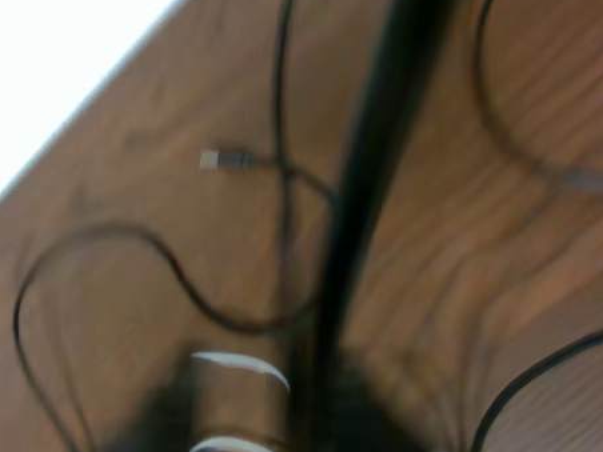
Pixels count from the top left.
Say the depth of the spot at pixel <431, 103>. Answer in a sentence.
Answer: The spot at pixel <431, 103> lies at roughly 28.4 centimetres from the camera.
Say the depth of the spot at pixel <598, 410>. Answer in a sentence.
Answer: The spot at pixel <598, 410> lies at roughly 22.9 centimetres from the camera.
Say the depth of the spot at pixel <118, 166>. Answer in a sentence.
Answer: The spot at pixel <118, 166> lies at roughly 35.9 centimetres from the camera.
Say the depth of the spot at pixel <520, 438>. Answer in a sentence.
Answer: The spot at pixel <520, 438> lies at roughly 23.6 centimetres from the camera.
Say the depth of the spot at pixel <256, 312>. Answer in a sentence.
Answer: The spot at pixel <256, 312> lies at roughly 29.4 centimetres from the camera.
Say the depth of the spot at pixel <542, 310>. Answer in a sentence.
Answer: The spot at pixel <542, 310> lies at roughly 24.4 centimetres from the camera.
